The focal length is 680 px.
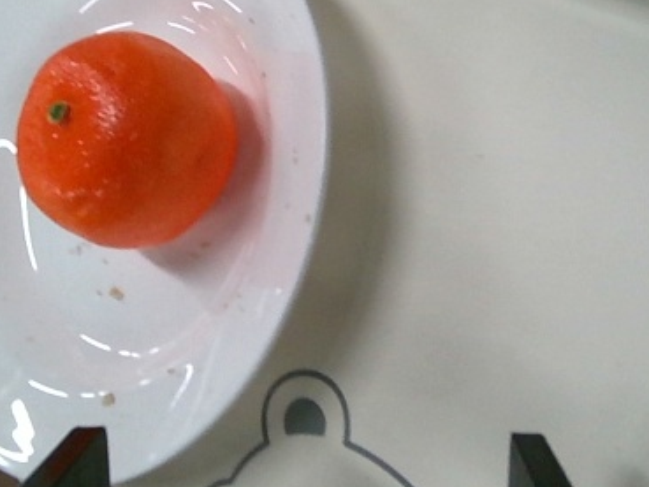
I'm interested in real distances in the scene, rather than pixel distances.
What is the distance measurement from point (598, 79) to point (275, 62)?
0.107 meters

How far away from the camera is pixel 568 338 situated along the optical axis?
187 mm

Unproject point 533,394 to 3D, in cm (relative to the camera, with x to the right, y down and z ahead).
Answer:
(5.9, 4.2, 19.0)

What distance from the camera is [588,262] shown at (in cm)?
18.6

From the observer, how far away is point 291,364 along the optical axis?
0.774 ft

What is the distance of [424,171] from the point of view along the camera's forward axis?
0.710 feet

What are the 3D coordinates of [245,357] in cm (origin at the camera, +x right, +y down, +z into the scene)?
(-2.5, 3.6, 22.4)

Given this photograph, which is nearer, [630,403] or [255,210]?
[630,403]

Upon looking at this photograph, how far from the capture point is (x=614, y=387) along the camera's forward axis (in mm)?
179

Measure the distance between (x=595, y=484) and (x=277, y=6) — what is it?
0.582 ft

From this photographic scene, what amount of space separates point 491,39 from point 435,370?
0.105 meters

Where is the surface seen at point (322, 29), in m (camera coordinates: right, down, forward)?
(-0.001, -0.079, 0.247)

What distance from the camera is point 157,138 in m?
0.220

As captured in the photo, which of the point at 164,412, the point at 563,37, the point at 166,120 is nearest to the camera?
the point at 563,37

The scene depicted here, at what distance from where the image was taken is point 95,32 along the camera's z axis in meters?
0.295

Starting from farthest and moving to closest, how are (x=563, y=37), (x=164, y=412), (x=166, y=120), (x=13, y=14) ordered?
(x=13, y=14) → (x=164, y=412) → (x=166, y=120) → (x=563, y=37)

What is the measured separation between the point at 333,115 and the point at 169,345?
104 mm

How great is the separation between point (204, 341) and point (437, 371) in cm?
8.4

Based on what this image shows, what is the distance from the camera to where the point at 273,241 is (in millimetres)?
227

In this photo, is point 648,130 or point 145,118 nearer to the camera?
point 648,130

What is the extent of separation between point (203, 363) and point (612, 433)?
0.132 m

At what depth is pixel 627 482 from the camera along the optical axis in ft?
0.576

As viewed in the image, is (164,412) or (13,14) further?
(13,14)
